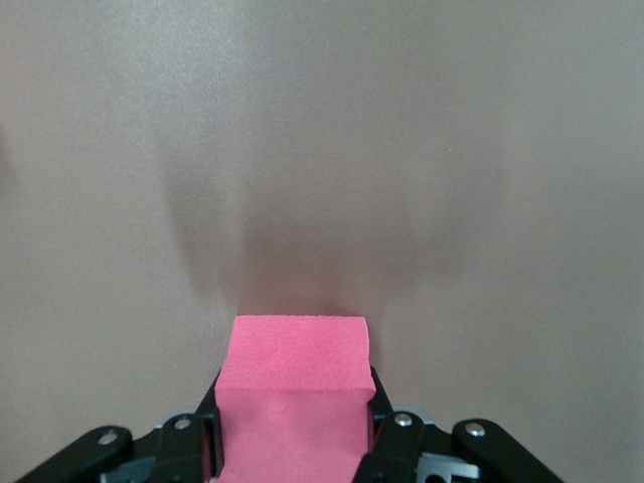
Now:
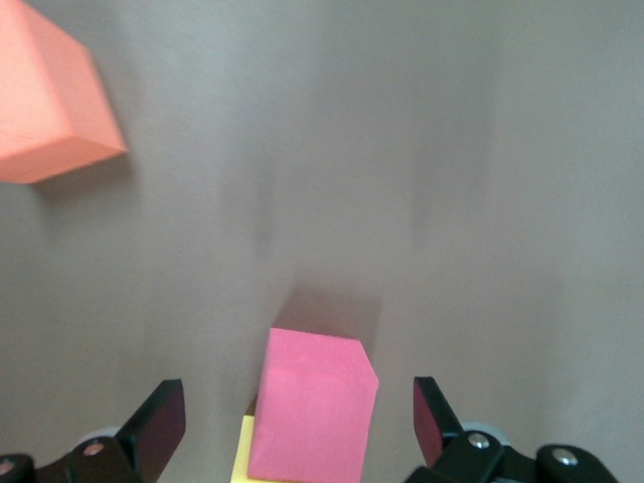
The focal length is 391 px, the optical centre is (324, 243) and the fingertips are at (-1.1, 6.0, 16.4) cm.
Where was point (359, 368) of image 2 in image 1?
[349, 365]
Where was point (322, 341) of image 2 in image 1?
[308, 326]
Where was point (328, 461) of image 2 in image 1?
out of view
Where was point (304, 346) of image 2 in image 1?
[279, 339]
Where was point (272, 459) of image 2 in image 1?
out of view
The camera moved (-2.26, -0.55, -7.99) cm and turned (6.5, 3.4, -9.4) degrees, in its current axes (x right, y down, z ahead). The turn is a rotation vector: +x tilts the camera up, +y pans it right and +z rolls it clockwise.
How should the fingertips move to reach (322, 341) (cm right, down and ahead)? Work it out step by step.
Same point in image 1: (308, 326)
Lens distortion: small
With the camera's turn undone = (308, 326) rotated by (-6.5, -3.4, 9.4) degrees = (266, 368)
Disparity in x = 266 - 322 = -56 px
Pixels from centre = 266 - 324 = -58 px
Depth = (focal length · move right - pixels from centre · move ahead) / disparity = (391 · (-2.26) - (-58) · (-7.99)) / (-56) = (-883.66 - 463.42) / (-56) = -1347.08 / (-56) = 24.1 cm
Right of the camera = (x - centre x) · depth / focal length = (322 - 324) · 24.1 / 391 = -0.1 cm
Down from the camera = (y - centre y) · depth / focal length = (341 - 243) · 24.1 / 391 = 6.0 cm
Offset = (right, down, depth) - fingertips = (-0.1, 6.0, 24.1) - (-1.1, 6.0, 16.4) = (1.0, 0.0, 7.7) cm
Between the fingers? no
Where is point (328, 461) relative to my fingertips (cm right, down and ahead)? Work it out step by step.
Same point in image 1: out of view, so can't triangulate
Depth by eye ≈ 18.7 cm
Right of the camera ≈ 0.2 cm
Down from the camera ≈ 10.6 cm
Offset = (right, down, depth) - fingertips = (0.2, 10.6, 18.7) - (-1.1, 6.0, 16.4) = (1.3, 4.6, 2.3) cm
Between the fingers? no
